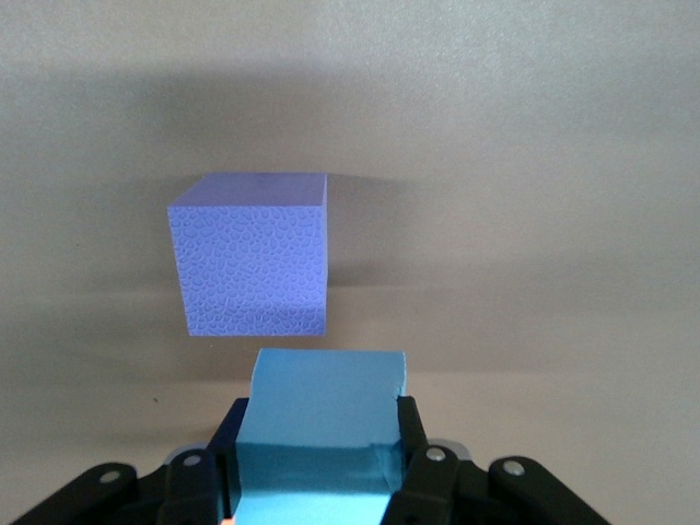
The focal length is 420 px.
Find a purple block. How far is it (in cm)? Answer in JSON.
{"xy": [248, 230], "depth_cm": 16.1}
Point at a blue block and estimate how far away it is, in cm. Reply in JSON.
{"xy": [317, 443], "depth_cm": 12.9}
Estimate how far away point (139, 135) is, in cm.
20.6
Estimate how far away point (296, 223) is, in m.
0.161
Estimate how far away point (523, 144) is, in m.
0.209
